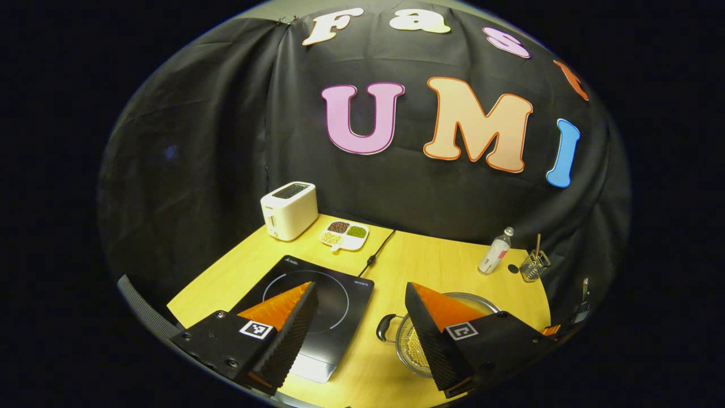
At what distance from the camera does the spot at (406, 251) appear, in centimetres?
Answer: Maybe 58.1cm.
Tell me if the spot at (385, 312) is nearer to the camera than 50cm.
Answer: Yes.
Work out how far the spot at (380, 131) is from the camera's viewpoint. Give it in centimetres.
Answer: Roughly 52.0cm from the viewpoint.
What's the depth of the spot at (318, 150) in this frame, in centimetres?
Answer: About 63.0cm.
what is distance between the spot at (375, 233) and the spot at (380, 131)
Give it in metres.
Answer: Estimated: 0.408m.
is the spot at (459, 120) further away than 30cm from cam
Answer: Yes.
